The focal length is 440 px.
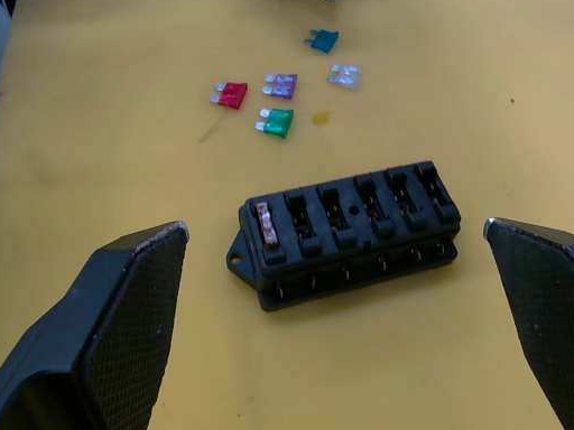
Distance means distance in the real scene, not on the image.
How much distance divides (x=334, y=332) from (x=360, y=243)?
3.9 cm

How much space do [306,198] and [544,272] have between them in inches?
4.50

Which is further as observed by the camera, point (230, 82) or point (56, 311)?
point (230, 82)

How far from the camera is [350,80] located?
263 mm

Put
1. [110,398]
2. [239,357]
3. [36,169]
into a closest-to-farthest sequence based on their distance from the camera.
[110,398] < [239,357] < [36,169]

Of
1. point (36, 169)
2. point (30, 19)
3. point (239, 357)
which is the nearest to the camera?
point (239, 357)

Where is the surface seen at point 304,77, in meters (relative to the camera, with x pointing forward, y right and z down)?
(0.263, 0.011, -0.084)

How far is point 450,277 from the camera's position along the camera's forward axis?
0.198 metres

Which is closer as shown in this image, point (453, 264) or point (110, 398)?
point (110, 398)

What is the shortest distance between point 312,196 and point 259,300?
0.161 ft

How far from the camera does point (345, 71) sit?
26.7 cm

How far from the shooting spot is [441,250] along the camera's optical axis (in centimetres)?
19.1

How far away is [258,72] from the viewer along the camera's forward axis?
264 mm

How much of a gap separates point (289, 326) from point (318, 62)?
16.8 centimetres

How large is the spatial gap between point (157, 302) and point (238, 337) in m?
0.102

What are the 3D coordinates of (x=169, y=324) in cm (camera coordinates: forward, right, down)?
(9.3, -2.4, 2.3)

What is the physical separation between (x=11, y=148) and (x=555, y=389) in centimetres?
25.1

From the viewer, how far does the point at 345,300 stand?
0.623ft

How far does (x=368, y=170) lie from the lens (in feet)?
0.748

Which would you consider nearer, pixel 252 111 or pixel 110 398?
pixel 110 398

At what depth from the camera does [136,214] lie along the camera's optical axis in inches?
8.17

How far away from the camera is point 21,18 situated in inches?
11.09

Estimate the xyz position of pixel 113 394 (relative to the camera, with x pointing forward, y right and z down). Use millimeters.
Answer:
(65, -25, 26)
